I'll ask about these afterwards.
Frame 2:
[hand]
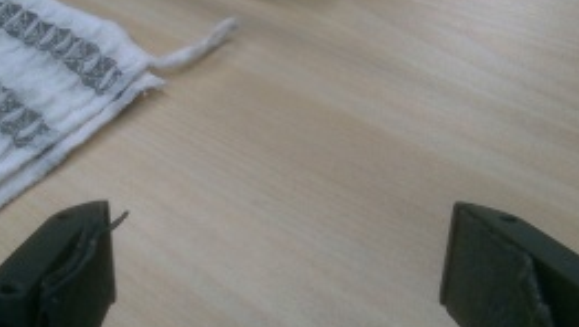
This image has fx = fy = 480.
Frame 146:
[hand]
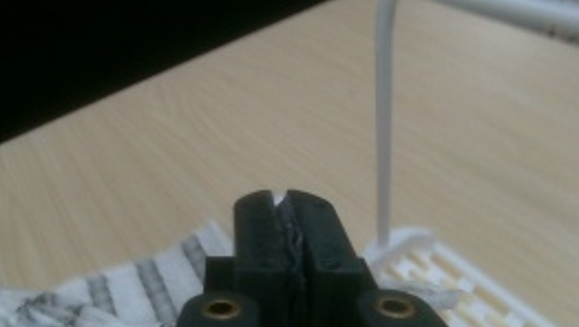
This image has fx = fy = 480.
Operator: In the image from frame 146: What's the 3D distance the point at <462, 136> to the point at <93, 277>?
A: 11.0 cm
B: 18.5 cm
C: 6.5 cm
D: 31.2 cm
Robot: D: 31.2 cm
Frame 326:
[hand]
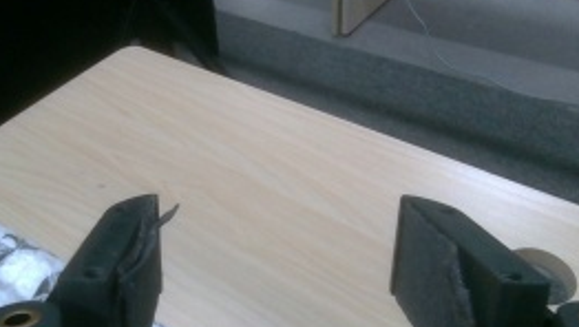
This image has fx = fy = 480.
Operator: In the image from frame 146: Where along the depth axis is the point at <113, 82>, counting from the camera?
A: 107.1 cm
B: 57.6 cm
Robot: A: 107.1 cm
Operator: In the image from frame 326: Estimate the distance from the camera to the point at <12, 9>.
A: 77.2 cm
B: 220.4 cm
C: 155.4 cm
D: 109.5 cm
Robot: D: 109.5 cm
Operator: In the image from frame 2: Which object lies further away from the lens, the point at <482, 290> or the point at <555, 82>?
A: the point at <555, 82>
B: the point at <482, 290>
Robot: A: the point at <555, 82>
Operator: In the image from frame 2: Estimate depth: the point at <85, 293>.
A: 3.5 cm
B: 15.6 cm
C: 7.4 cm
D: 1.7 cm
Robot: C: 7.4 cm
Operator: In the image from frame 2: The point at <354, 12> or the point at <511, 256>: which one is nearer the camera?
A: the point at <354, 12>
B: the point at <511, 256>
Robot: B: the point at <511, 256>
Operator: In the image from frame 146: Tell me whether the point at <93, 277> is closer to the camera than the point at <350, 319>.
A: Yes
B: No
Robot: B: No
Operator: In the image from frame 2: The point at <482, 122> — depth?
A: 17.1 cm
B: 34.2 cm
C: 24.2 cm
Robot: A: 17.1 cm
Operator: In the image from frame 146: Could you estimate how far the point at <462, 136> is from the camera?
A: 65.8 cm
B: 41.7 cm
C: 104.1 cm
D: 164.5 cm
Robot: B: 41.7 cm
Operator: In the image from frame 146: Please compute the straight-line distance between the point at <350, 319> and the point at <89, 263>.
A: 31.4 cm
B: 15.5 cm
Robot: A: 31.4 cm
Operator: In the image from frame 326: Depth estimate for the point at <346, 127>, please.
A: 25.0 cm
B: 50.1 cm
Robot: B: 50.1 cm
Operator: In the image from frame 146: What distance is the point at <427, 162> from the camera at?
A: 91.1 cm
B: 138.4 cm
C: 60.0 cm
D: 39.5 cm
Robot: D: 39.5 cm
